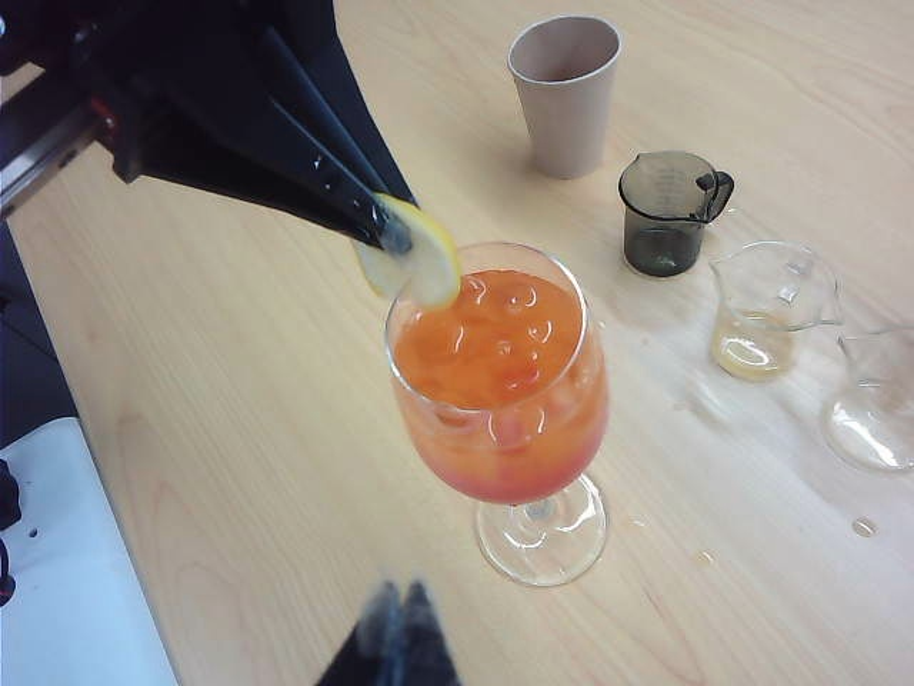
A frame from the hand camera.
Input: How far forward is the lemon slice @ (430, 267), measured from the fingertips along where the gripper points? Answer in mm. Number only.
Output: 120
